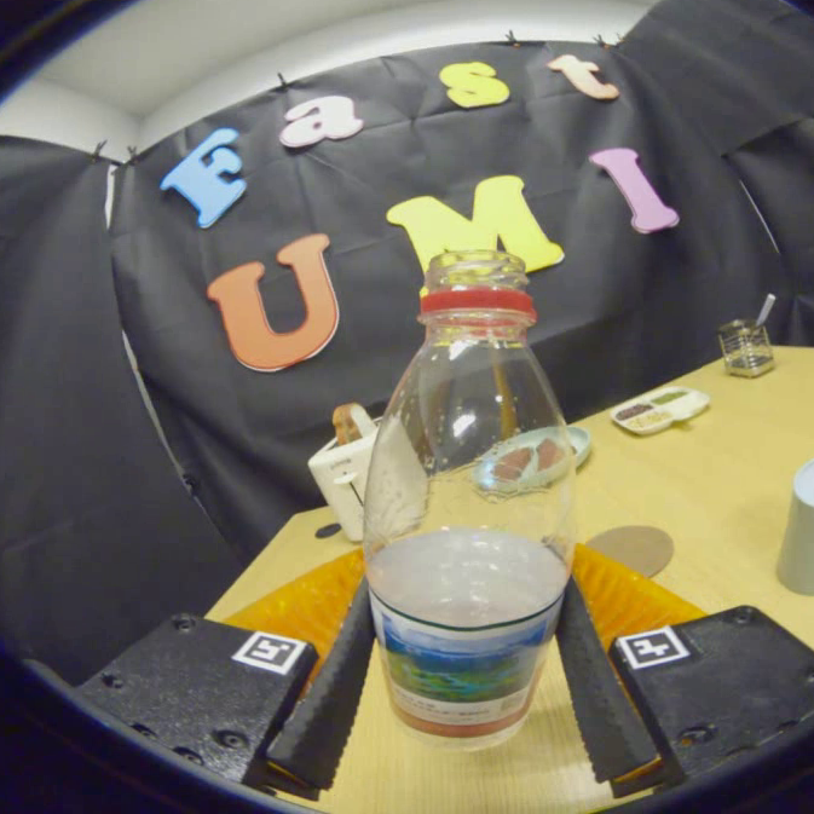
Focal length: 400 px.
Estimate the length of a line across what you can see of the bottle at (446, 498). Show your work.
Actual size ≈ 5.3 cm
Opposite edges: (365, 497), (571, 500)
Size in pixels = √((571 − 365)² + (500 − 497)²) = 206 px
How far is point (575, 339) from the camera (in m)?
0.863
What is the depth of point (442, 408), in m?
0.095
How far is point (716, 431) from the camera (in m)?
0.513
